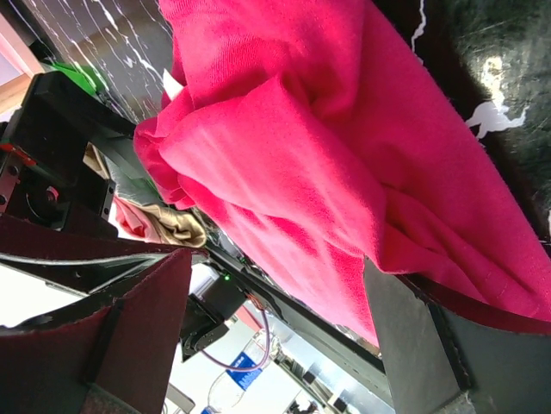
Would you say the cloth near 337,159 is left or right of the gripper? Right.
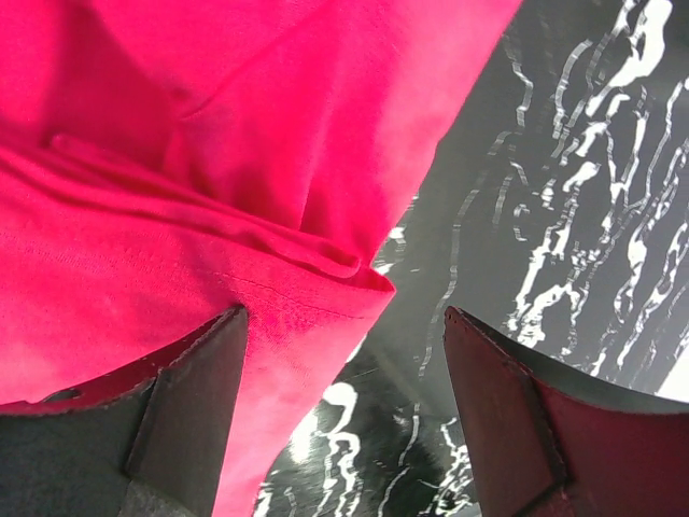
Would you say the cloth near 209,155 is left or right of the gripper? Left.
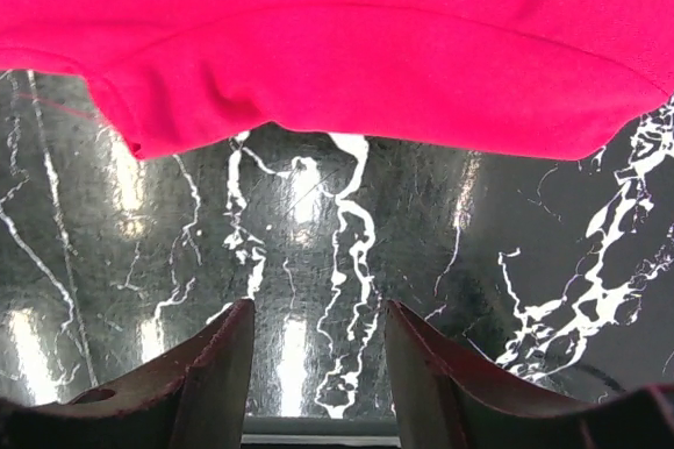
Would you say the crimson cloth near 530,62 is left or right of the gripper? Right.
